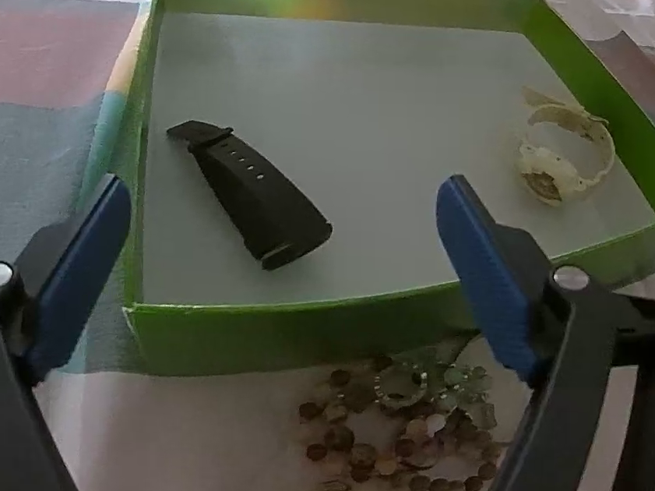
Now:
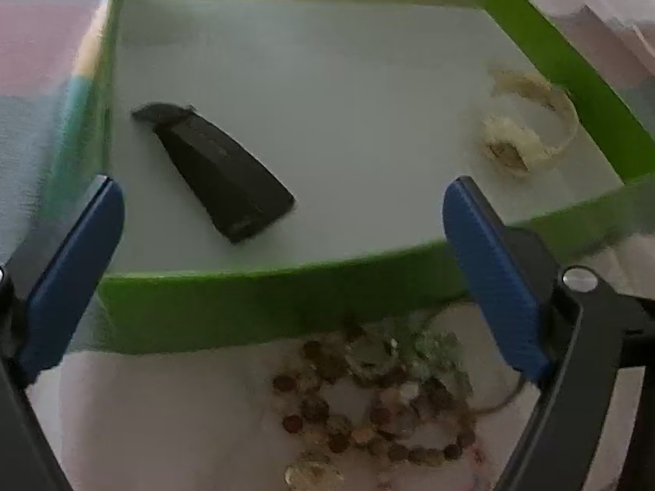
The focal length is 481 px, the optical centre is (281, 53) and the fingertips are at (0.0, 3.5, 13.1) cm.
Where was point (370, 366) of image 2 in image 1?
[398, 397]
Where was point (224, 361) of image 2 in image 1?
[251, 386]
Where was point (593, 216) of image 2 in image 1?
[626, 250]
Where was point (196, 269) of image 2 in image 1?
[228, 296]
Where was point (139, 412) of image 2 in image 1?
[162, 433]
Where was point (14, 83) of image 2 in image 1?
[46, 94]
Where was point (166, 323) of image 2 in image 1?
[194, 347]
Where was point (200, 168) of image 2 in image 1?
[235, 191]
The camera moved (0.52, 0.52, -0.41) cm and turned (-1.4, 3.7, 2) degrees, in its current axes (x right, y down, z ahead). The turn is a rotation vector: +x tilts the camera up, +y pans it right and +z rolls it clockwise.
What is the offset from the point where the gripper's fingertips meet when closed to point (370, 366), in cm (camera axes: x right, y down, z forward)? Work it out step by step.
In image 1: (398, 397)
Lens distortion: too large to triangulate
Depth ≈ 16.2 cm
Right of the camera ≈ 3.6 cm
Down from the camera ≈ 12.7 cm
From the fingertips = (right, down, depth) - fingertips = (3.6, 12.7, 16.2) - (0.0, 3.5, 13.1) = (3.6, 9.2, 3.1) cm
Between the fingers? no
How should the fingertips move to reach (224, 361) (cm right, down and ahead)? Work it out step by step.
In image 1: (251, 386)
Lens distortion: too large to triangulate
Depth ≈ 16.4 cm
Right of the camera ≈ -2.3 cm
Down from the camera ≈ 12.4 cm
From the fingertips = (right, down, depth) - fingertips = (-2.3, 12.4, 16.4) - (0.0, 3.5, 13.1) = (-2.3, 8.9, 3.3) cm
Between the fingers? no
